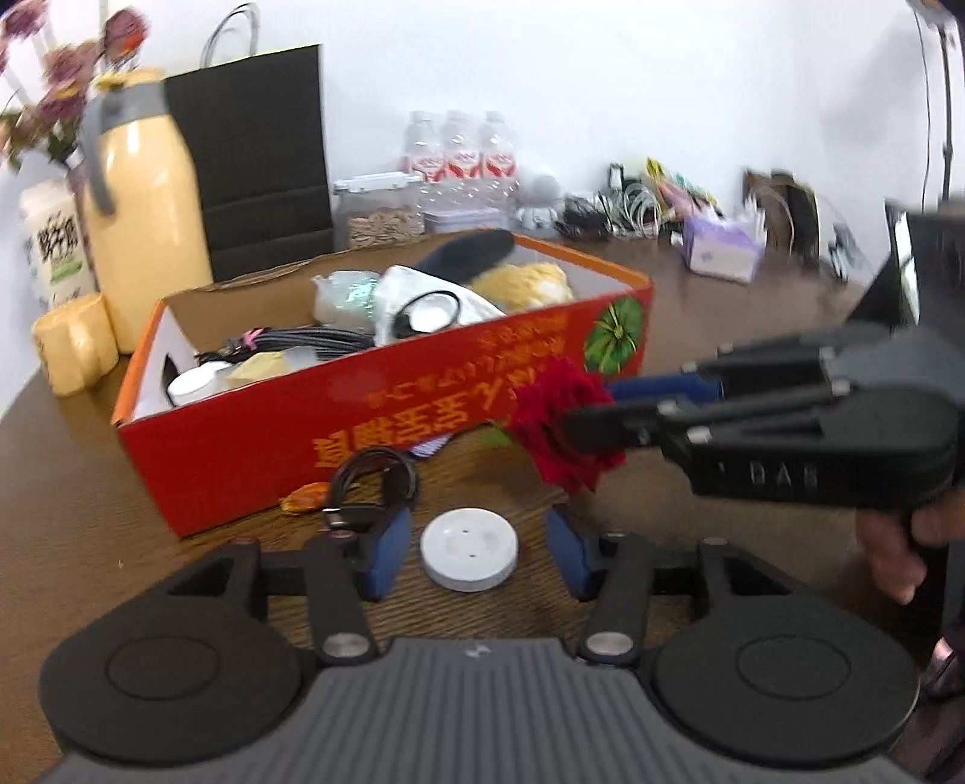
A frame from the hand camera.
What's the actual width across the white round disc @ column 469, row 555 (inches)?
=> 1.6 inches
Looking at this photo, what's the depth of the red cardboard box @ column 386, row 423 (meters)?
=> 0.218 meters
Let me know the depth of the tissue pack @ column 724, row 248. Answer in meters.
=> 0.539 meters
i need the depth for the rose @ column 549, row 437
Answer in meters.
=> 0.190 meters
